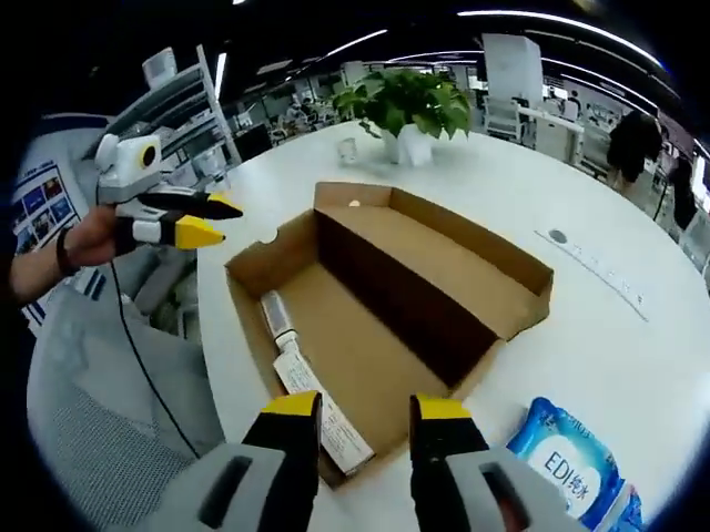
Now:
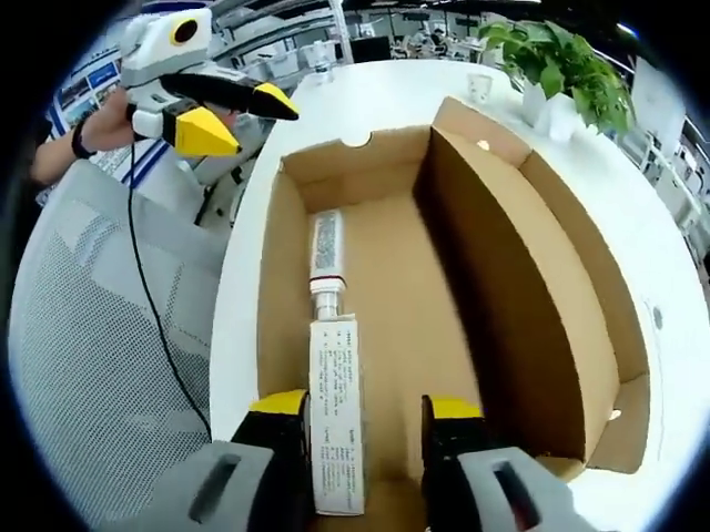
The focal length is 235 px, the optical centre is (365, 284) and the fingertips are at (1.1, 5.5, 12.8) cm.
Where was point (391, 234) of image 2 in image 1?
[316, 294]
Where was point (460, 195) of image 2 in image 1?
[352, 247]
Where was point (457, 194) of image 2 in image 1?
[350, 247]
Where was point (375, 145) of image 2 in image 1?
[282, 237]
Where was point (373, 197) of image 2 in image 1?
[294, 274]
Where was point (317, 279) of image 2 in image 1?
[279, 337]
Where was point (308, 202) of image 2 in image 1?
[252, 292]
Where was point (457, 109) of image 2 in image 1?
[327, 188]
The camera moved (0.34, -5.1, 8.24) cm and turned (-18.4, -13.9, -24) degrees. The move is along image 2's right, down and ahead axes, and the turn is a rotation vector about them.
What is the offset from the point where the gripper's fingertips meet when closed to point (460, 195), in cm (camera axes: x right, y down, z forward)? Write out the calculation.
In image 1: (352, 247)
Lens distortion: too large to triangulate
Estimated depth ~ 17.7 cm
Right of the camera ~ 8.1 cm
Down from the camera ~ -7.5 cm
Offset = (right, down, depth) - fingertips = (8.1, -7.5, 17.7) - (1.1, 5.5, 12.8) = (7.0, -13.0, 4.9) cm
Would closing now pinch that exact spot? no
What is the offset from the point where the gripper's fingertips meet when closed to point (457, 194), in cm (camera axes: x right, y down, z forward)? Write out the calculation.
In image 1: (350, 247)
Lens distortion: too large to triangulate
Estimated depth ~ 18.2 cm
Right of the camera ~ 8.0 cm
Down from the camera ~ -7.8 cm
Offset = (right, down, depth) - fingertips = (8.0, -7.8, 18.2) - (1.1, 5.5, 12.8) = (6.9, -13.3, 5.4) cm
Would closing now pinch that exact spot? no
